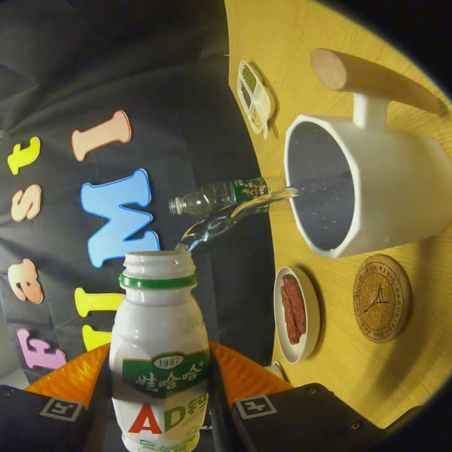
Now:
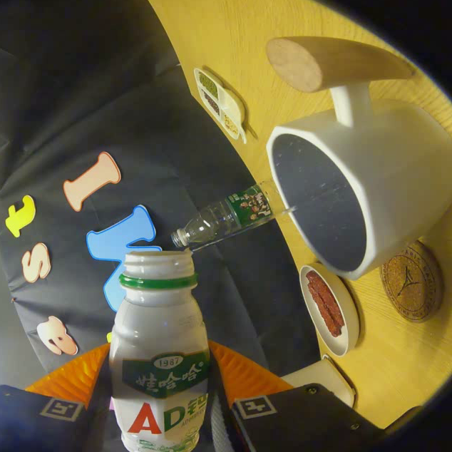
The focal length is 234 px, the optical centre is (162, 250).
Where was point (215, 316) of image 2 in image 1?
hidden
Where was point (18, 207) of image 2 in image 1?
[23, 146]
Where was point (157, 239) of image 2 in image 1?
[151, 207]
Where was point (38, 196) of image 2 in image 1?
[45, 139]
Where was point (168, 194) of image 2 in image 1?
[172, 166]
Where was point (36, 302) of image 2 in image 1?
[15, 242]
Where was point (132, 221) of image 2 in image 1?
[131, 182]
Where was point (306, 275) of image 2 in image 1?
[282, 277]
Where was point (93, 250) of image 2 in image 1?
[85, 202]
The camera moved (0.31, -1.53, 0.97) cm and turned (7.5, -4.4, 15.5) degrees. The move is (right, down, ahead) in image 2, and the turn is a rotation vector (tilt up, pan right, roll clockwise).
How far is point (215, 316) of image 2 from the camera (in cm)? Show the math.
Same point in image 1: hidden, so can't triangulate
Depth ≈ 67.2 cm
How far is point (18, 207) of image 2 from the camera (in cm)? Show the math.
Same point in image 1: (23, 146)
Lens distortion: too large to triangulate
Depth ≈ 103.7 cm
